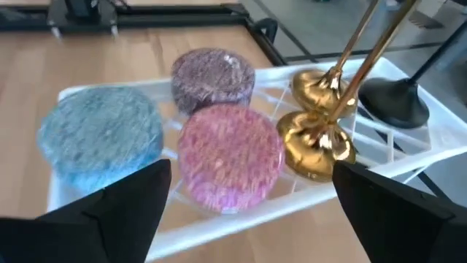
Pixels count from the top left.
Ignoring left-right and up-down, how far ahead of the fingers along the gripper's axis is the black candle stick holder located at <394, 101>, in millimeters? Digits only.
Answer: 123
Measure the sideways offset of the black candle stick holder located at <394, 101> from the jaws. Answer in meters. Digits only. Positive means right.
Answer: 0.142
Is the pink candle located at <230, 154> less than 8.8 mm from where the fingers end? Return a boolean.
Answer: false
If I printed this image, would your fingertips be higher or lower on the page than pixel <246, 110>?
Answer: lower
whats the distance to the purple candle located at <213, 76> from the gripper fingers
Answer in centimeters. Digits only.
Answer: 8.2
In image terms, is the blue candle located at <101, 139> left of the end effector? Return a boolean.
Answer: true
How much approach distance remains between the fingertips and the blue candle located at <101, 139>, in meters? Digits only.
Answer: 0.015
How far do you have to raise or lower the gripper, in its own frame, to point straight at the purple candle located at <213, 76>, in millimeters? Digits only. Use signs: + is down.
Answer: -33
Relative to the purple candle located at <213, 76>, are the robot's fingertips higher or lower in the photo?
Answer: lower
